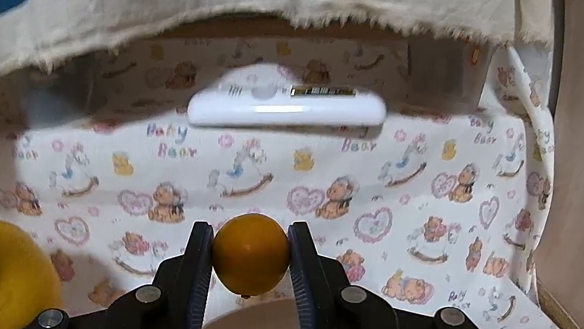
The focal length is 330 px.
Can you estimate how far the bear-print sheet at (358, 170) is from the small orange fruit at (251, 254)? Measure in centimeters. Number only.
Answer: 16.1
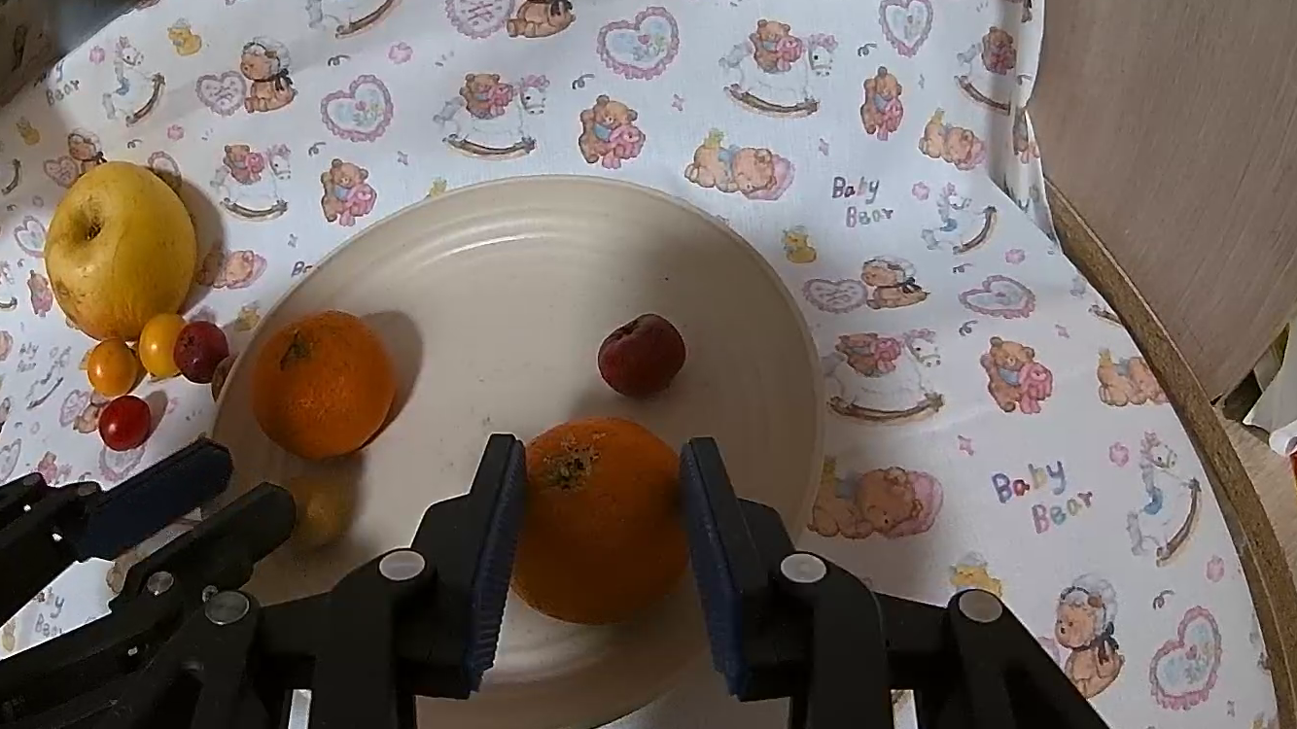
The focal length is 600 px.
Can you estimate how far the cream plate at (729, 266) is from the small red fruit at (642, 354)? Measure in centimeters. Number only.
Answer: 4.4
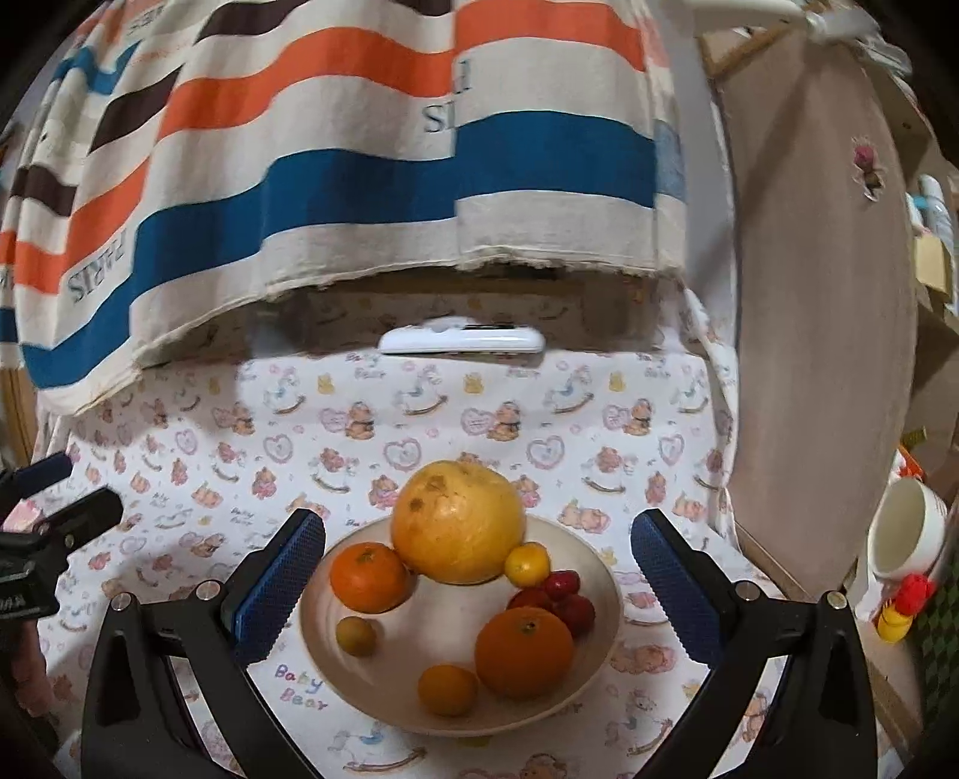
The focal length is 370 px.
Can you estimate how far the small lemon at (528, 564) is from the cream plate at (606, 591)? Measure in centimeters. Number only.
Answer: 5.4
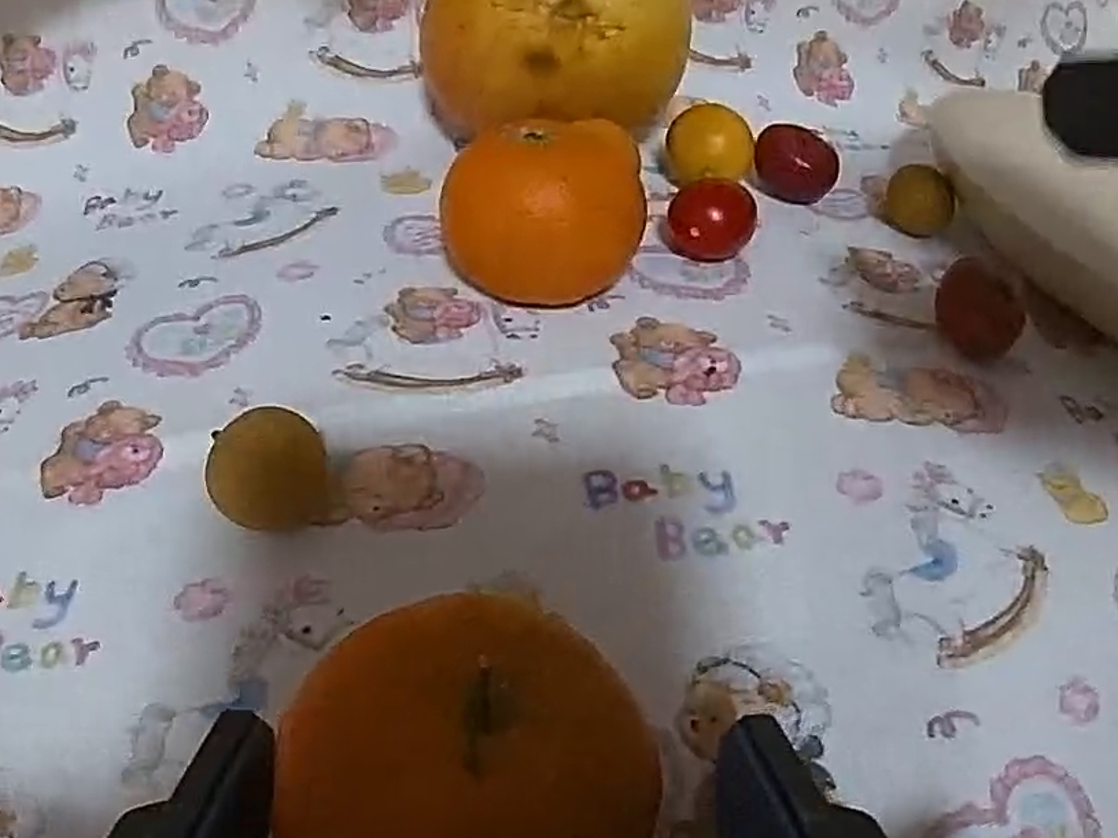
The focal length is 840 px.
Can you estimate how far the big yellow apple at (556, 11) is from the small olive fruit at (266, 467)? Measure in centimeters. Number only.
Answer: 15.9
